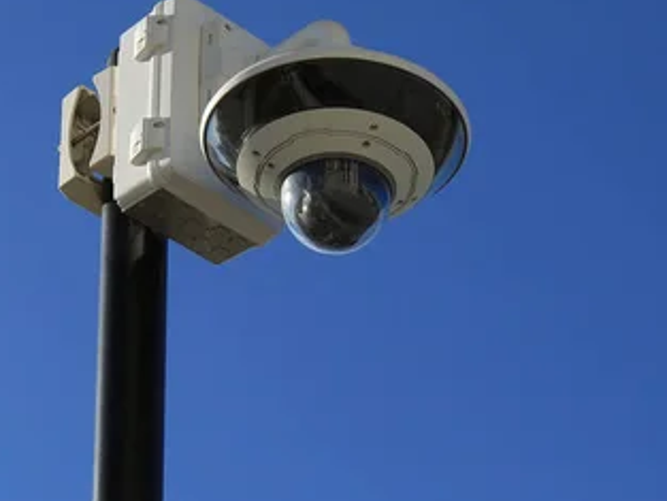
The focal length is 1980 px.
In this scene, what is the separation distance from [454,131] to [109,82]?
81cm

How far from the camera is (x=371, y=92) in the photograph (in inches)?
138

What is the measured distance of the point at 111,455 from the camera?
3.47 m

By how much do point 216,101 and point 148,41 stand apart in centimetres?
47

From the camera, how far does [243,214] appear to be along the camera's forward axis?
389 centimetres

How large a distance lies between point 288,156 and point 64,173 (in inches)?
25.8

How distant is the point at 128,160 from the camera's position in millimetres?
3823

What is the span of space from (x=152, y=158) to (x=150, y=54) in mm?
279

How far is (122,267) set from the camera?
3.75 metres

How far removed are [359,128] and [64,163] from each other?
0.77 m

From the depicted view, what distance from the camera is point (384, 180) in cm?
357

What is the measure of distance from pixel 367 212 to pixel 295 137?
185 millimetres

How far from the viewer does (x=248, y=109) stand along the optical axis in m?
3.51

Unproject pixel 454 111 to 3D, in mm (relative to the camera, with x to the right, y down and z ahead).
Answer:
(218, -249, 3576)

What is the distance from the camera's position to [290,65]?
348 centimetres

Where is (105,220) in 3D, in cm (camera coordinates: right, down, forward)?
(-45, -6, 390)

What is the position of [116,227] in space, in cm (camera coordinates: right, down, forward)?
(-42, -5, 384)

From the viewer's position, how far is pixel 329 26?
3684mm
